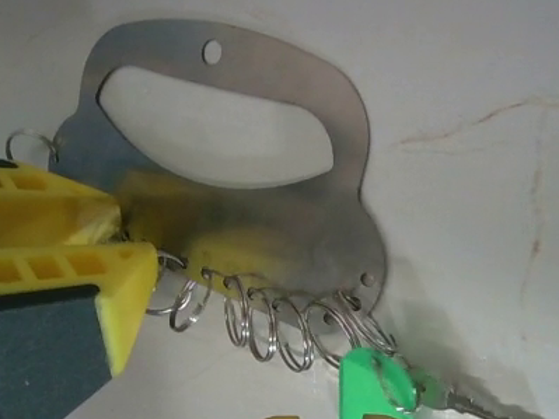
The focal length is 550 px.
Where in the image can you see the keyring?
[348,226]

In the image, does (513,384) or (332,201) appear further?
(332,201)

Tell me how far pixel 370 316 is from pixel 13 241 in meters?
0.12

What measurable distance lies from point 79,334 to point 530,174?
12.4 centimetres

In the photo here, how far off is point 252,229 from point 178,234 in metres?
0.03

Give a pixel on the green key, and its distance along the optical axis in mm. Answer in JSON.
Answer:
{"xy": [371, 391], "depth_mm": 142}

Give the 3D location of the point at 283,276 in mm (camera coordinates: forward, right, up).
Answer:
(173, 2, -21)

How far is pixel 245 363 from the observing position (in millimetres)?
185

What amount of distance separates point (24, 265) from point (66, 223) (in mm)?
43

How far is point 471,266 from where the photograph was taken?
0.14 m

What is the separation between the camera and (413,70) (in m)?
0.14

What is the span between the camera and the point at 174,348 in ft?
0.67

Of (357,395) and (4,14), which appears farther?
(4,14)

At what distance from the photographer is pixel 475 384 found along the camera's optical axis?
141 millimetres

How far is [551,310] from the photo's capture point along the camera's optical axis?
5.07 inches

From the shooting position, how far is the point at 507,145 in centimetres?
13.2

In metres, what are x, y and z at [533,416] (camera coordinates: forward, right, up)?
(0.133, 0.065, -0.053)

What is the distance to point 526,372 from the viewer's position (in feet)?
0.44

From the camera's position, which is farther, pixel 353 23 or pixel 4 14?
pixel 4 14
